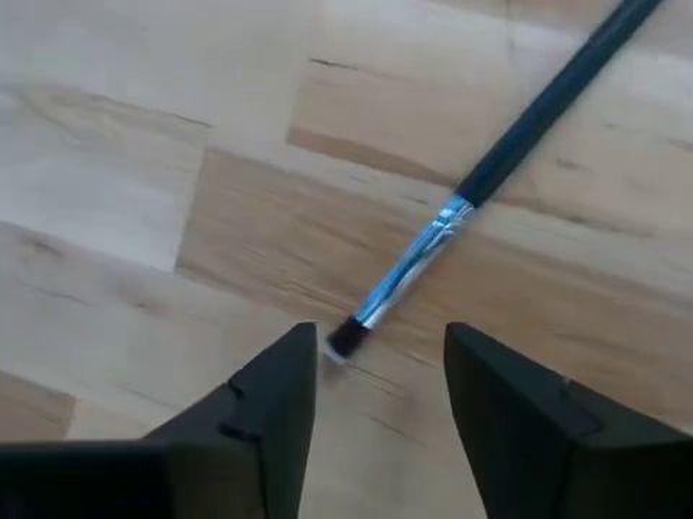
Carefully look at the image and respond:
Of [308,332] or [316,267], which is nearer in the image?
[308,332]

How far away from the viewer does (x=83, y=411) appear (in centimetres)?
13.6

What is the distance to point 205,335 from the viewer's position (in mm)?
131

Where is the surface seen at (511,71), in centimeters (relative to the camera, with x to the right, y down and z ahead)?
(4.3, -4.9, 12.0)

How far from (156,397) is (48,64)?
4.08 inches

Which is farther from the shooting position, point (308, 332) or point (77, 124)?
point (77, 124)

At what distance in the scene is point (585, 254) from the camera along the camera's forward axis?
0.119 m

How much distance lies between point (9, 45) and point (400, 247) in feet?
0.432

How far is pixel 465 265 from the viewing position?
122 millimetres

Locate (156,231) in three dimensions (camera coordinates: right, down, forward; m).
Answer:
(-0.054, -0.008, 0.133)

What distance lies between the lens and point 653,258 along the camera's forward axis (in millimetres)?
116

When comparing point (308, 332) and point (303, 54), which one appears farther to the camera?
point (303, 54)

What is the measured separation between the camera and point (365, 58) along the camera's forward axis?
0.410ft

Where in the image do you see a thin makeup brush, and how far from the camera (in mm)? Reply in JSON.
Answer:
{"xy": [494, 160], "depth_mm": 119}

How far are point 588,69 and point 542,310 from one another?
0.062 m

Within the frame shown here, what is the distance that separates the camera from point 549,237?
0.392ft

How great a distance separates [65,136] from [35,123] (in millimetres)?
11

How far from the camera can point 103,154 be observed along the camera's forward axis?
0.135 metres
